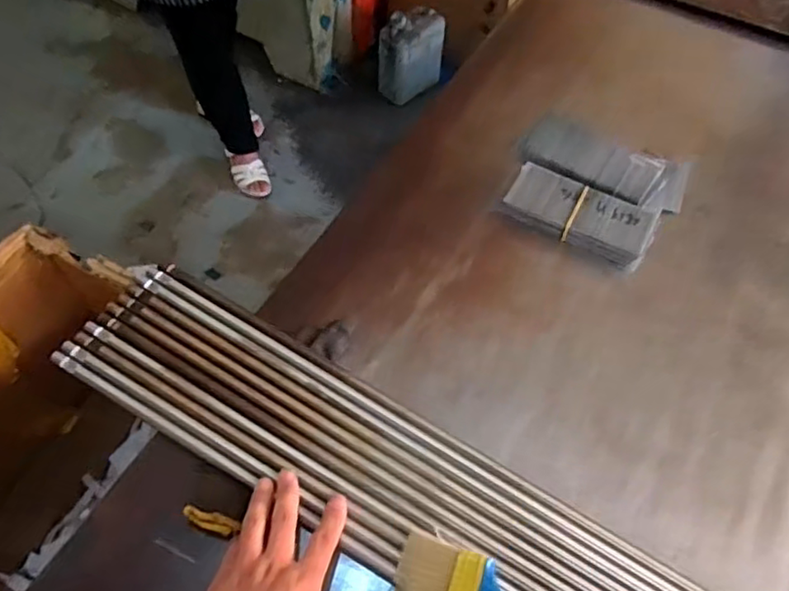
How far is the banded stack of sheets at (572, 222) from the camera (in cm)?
72.4
